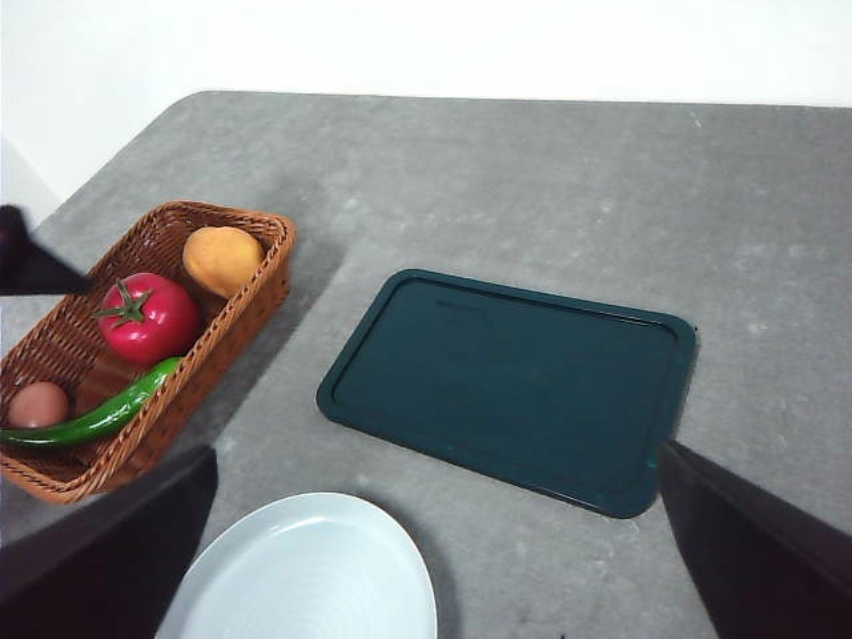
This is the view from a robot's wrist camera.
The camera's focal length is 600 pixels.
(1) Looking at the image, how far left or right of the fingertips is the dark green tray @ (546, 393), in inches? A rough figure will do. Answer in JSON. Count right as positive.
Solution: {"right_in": 3}
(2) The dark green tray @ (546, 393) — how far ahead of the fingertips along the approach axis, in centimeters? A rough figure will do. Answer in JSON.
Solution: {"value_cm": 29}
